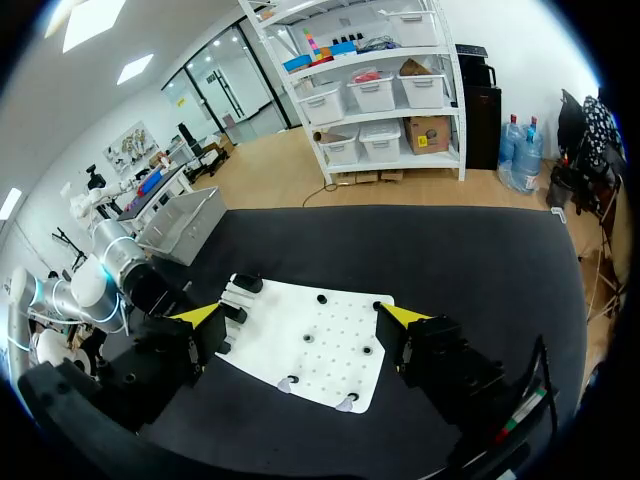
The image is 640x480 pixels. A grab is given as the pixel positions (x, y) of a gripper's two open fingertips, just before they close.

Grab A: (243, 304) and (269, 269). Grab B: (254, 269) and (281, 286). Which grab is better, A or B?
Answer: A

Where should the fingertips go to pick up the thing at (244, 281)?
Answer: [[244, 297], [255, 274]]

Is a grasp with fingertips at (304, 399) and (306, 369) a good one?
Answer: No

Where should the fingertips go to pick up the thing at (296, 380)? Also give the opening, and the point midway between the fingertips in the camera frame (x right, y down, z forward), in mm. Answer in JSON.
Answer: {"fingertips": [[275, 383], [308, 387]], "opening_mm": 46, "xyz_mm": [-20, 190, 214]}

